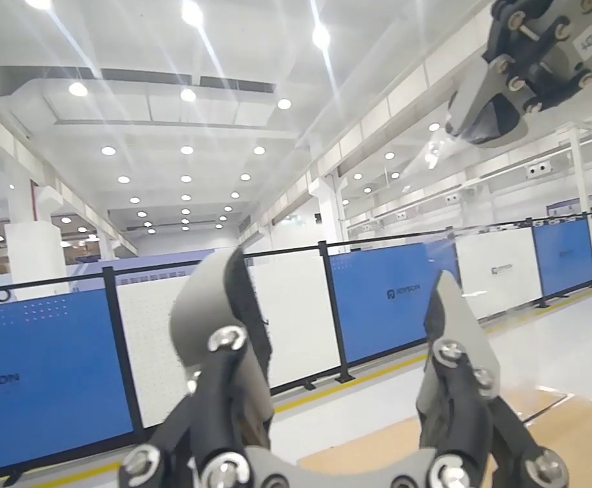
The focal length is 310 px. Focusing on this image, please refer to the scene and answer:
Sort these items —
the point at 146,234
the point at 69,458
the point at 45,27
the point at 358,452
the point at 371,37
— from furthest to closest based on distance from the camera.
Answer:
1. the point at 146,234
2. the point at 371,37
3. the point at 45,27
4. the point at 69,458
5. the point at 358,452

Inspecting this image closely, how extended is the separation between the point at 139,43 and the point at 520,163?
7.99 meters

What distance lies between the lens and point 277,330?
2.38 m

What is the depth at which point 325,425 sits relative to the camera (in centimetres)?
182.4

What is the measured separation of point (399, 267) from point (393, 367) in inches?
35.20

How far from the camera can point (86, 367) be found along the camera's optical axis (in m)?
1.96

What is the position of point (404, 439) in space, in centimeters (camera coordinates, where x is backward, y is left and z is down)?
(-32.1, -12.3, 22.4)

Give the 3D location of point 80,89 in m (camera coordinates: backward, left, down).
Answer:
(-6.575, 4.161, -2.978)

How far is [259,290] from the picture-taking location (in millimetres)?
2379

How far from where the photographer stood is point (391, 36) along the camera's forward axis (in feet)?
21.46

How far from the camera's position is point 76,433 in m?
1.90

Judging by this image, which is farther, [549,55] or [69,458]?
[69,458]

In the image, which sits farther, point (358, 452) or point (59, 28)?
point (59, 28)

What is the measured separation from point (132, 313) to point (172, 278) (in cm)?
32.3

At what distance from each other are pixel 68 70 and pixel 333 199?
6.26m

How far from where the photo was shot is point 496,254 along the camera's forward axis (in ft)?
10.20

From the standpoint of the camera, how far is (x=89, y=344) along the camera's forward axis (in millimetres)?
1987

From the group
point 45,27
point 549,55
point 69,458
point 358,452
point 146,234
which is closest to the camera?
point 549,55

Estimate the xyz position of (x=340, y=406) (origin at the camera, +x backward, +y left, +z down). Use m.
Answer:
(-2.012, -0.296, 1.120)

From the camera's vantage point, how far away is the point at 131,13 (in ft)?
18.29

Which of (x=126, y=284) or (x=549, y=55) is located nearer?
(x=549, y=55)

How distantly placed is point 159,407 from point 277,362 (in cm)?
83.9

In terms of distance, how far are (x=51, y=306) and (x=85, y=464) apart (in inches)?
39.10
